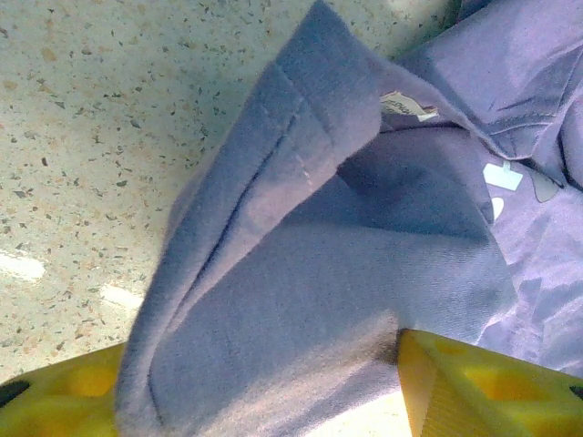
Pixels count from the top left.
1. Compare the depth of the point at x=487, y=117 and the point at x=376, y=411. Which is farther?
I'd go with the point at x=376, y=411.
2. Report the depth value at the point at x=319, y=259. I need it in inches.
Somewhere near 4.1 in.
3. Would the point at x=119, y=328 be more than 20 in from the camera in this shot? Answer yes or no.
No.
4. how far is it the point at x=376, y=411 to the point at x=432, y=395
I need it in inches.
About 8.9 in, straight-line.
